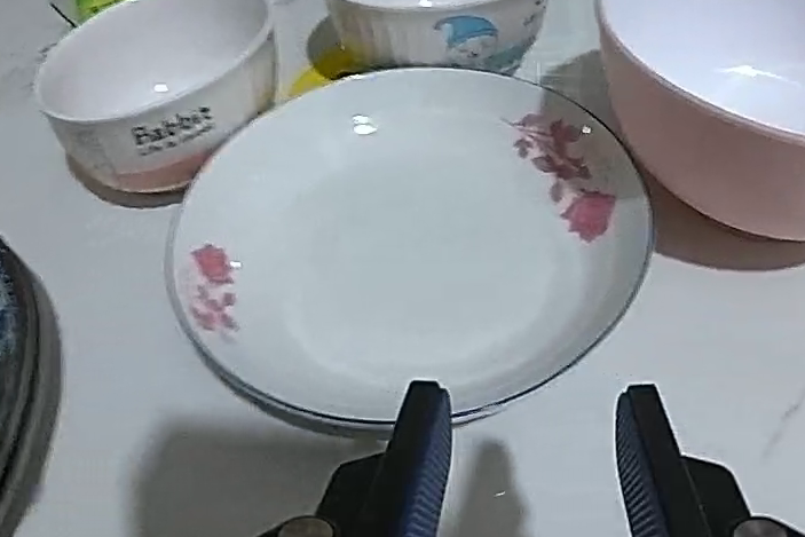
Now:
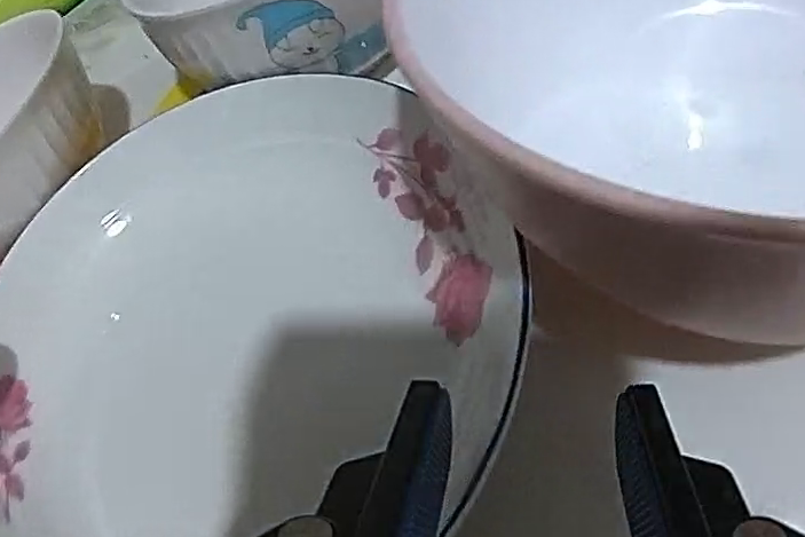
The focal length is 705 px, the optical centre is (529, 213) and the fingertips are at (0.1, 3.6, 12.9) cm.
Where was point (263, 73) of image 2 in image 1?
[436, 64]
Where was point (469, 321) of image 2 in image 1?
[599, 226]
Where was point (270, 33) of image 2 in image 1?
[454, 37]
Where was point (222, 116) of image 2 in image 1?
[403, 87]
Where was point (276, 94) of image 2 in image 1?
[449, 79]
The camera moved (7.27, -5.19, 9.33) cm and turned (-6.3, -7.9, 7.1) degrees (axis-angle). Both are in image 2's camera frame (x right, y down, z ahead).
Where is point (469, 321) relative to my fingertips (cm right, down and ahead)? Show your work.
In image 1: (599, 226)
Lens distortion: small
Corrected for the turn = (599, 226) rotated by (6.3, 7.9, -7.1) degrees = (696, 133)
Shift in x = 696 - 469 = 227 px
Pixels from centre = 696 - 529 = 167 px
Depth = (focal length * move right - pixels from centre * move ahead) / shift = (705 * 7.27 - 167 * 9.33) / 227 = (5125.35 - 1558.11) / 227 = 3567.24 / 227 = 15.7 cm
Right of the camera = (x - centre x) * depth / focal length = (469 - 529) * 15.7 / 705 = -1.3 cm
Down from the camera = (y - centre y) * depth / focal length = (321 - 213) * 15.7 / 705 = 2.4 cm
From the fingertips = (right, down, depth) - fingertips = (-1.3, 2.4, 15.7) - (0.1, 3.6, 12.9) = (-1.4, -1.2, 2.8) cm
Between the fingers? no
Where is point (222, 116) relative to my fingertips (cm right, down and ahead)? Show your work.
In image 1: (403, 87)
Lens distortion: too large to triangulate
Estimated depth ≈ 20.3 cm
Right of the camera ≈ -9.5 cm
Down from the camera ≈ -3.0 cm
From the fingertips = (right, down, depth) - fingertips = (-9.5, -3.0, 20.3) - (0.1, 3.6, 12.9) = (-9.6, -6.6, 7.4) cm
Between the fingers? no
